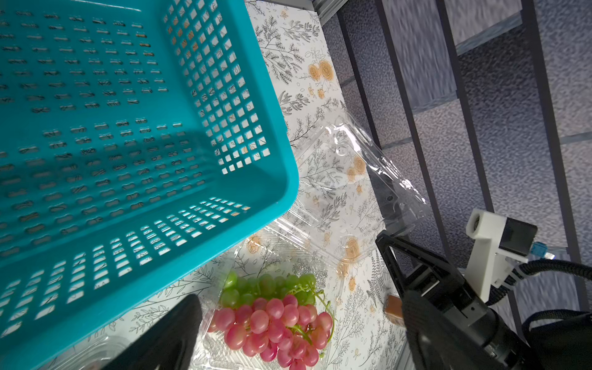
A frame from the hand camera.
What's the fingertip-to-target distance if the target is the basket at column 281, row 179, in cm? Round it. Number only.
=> 11
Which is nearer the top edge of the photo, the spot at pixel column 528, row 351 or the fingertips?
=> the fingertips
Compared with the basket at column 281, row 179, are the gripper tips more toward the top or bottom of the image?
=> bottom
